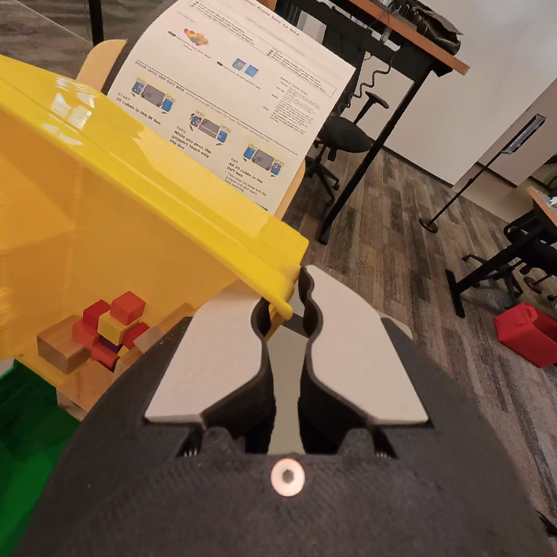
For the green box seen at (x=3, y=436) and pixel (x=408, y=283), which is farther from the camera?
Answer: Pixel (x=408, y=283)
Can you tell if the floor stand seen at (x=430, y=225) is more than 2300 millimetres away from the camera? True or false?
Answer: True
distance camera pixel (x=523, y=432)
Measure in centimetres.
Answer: 160.8 centimetres
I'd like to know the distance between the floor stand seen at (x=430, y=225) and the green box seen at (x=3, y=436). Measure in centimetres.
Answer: 343.4 centimetres
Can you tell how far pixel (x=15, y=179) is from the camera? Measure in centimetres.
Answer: 18.1 centimetres
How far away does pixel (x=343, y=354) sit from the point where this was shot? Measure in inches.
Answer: 3.1 inches
